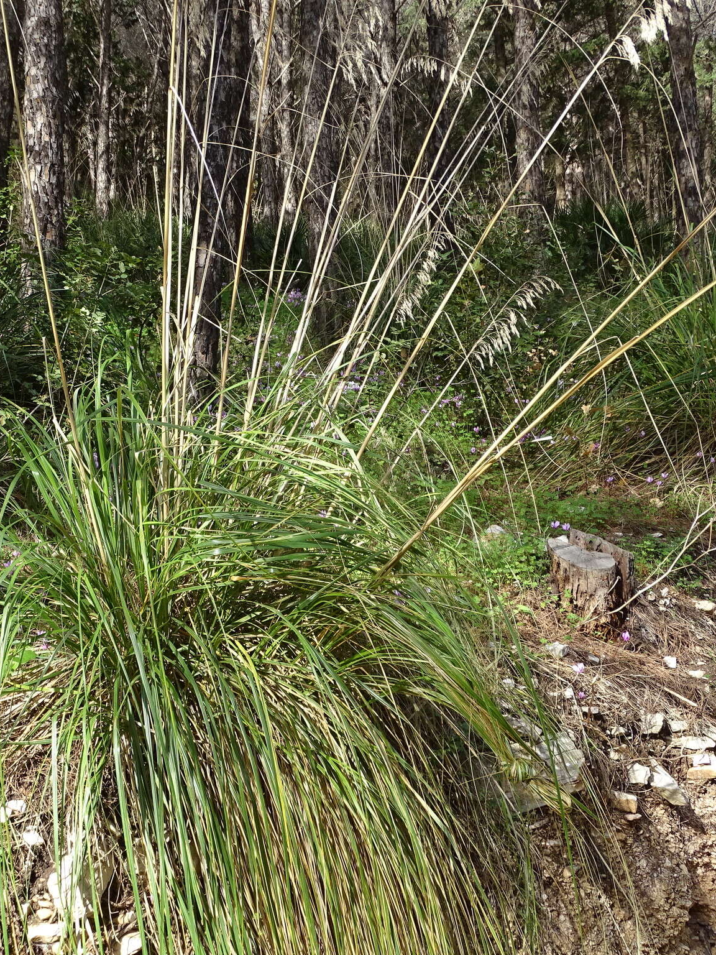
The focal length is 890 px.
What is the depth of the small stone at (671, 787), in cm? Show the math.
Opposite edges: (650, 767), (688, 804)
True size ≈ 15.7 cm
Apparent size = √((688 - 650)² + (804 - 767)²) = 53 px
Distance = focal length · true size / apparent size = 890 · 15.7 / 53 = 263.6 cm
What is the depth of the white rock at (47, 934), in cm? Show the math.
Opposite edges: (26, 934), (63, 932)
True size ≈ 7.9 cm
Apparent size = √((63 - 26)² + (934 - 932)²) = 37 px
Distance = focal length · true size / apparent size = 890 · 7.9 / 37 = 190.0 cm
